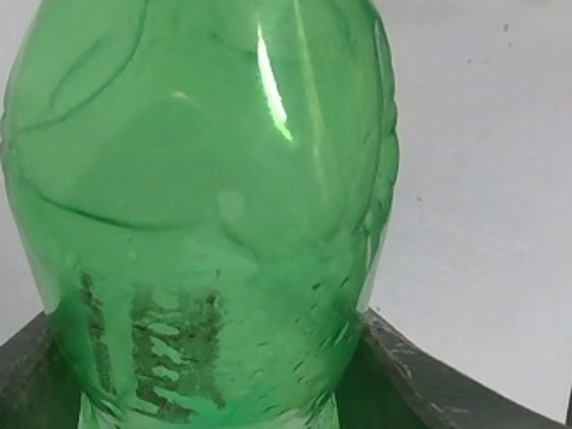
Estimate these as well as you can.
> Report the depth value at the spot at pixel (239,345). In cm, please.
Maybe 9.7 cm.
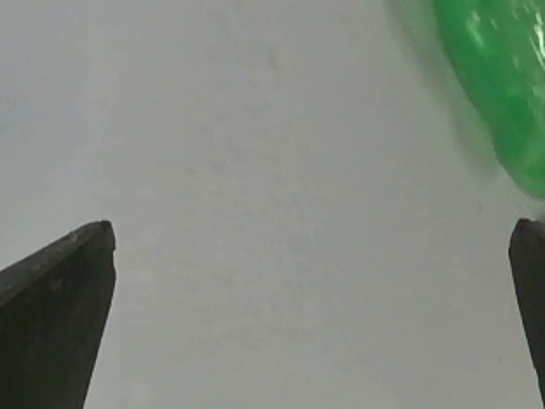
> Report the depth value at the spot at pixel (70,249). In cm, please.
Maybe 13.1 cm.
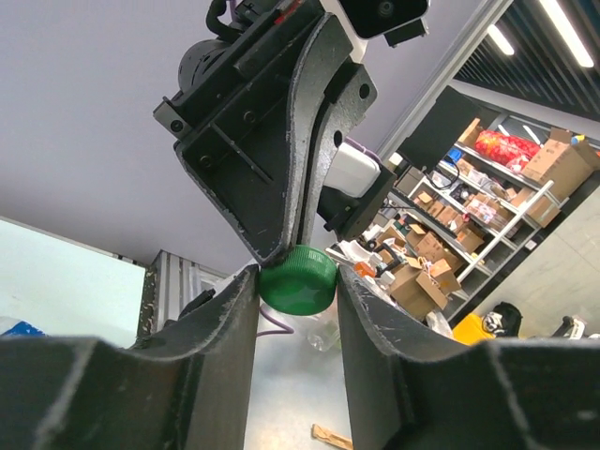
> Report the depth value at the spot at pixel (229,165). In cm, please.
Maybe 17.1 cm.
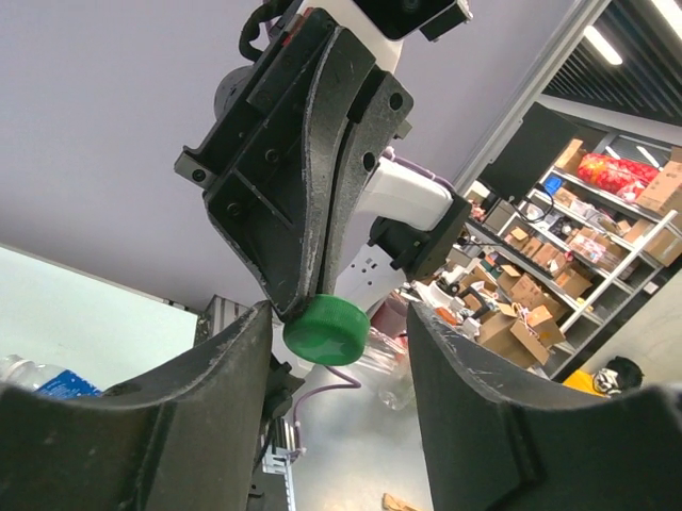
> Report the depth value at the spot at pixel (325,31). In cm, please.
Maybe 17.3 cm.
